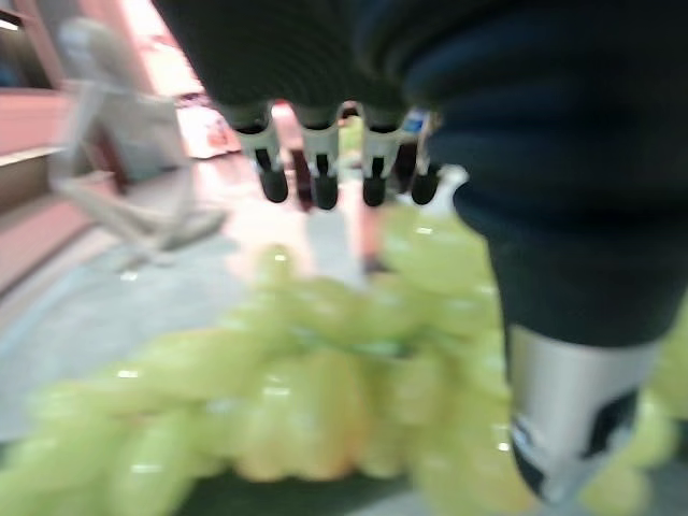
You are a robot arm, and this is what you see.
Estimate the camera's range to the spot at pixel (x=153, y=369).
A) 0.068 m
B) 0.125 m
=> B
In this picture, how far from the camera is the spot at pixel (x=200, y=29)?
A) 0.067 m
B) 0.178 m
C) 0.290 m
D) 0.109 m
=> A
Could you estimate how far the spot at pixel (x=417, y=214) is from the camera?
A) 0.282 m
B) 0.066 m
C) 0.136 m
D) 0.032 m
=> C
